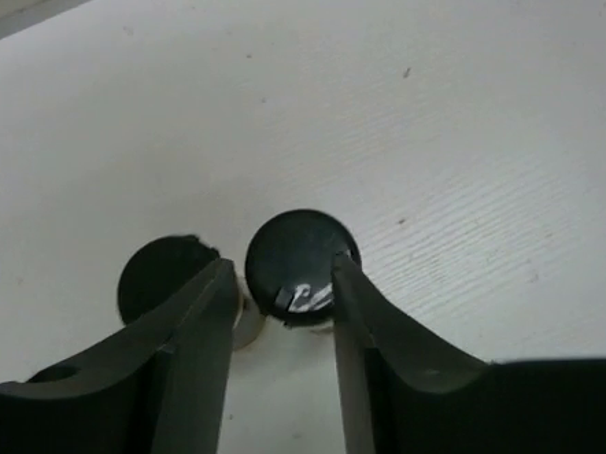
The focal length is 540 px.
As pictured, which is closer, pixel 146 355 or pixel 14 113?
pixel 146 355

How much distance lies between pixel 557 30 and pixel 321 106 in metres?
0.15

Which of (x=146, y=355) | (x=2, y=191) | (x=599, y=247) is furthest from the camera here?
(x=2, y=191)

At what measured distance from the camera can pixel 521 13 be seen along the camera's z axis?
0.32 metres

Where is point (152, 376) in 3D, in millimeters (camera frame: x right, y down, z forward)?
(-21, 21, 76)

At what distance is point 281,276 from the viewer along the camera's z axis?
18.8cm

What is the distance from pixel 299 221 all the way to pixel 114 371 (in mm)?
122

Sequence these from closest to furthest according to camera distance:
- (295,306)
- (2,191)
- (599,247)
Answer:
(295,306), (599,247), (2,191)

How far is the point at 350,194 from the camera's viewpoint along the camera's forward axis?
30.0 centimetres

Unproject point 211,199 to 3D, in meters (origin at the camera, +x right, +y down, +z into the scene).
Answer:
(-0.052, -0.016, 0.307)

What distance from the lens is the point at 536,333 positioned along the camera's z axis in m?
0.27

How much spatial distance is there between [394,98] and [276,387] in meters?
0.17

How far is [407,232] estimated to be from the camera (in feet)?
0.96

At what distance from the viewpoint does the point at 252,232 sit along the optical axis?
300mm

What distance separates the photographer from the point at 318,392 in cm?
27.7

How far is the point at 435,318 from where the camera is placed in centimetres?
28.1

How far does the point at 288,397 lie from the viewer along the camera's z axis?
278mm

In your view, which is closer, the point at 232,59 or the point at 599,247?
the point at 599,247

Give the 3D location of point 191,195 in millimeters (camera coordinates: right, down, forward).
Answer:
(-64, -18, 308)

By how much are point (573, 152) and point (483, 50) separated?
79 millimetres

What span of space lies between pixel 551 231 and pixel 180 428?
249 millimetres

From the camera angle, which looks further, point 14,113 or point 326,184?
point 14,113

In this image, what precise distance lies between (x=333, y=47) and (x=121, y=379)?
0.29 m
